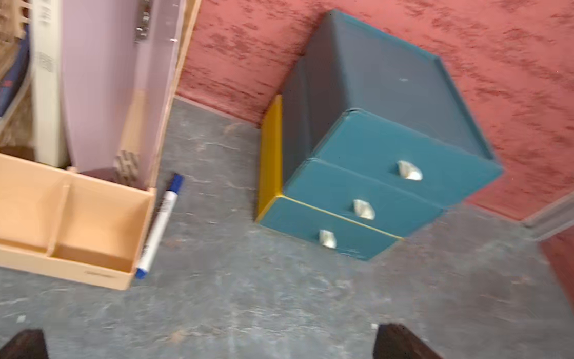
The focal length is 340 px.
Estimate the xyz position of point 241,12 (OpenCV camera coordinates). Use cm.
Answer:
(-6.9, -23.5, 49.9)

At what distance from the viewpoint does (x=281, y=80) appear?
23.46 inches

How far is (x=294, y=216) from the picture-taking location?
1.598ft

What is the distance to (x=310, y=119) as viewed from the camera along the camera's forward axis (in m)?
0.424

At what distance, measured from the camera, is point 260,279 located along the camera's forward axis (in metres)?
0.463

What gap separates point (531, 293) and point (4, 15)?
97.3 cm

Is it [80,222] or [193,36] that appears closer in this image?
[80,222]

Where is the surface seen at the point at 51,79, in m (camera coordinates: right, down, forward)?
(-0.177, -0.070, 0.225)

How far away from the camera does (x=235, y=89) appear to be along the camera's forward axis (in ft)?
1.978

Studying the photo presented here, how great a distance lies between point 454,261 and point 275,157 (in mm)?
387

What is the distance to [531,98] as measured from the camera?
2.184ft

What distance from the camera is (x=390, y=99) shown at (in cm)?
39.8

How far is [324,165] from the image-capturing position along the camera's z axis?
40.4 centimetres

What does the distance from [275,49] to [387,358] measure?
510 millimetres

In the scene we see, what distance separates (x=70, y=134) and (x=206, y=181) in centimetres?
24.8

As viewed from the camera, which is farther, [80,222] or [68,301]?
[80,222]

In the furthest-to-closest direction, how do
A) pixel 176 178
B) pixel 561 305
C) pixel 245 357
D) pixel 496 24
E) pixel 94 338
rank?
pixel 561 305, pixel 496 24, pixel 176 178, pixel 245 357, pixel 94 338

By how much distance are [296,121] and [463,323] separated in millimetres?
391

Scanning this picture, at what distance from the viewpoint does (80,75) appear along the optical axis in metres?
0.239

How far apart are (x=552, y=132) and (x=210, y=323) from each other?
67.9 centimetres

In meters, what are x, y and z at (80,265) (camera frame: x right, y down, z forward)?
(-0.200, 0.079, 0.309)

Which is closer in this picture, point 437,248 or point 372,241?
point 372,241

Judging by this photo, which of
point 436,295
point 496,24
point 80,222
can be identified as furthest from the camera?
point 436,295
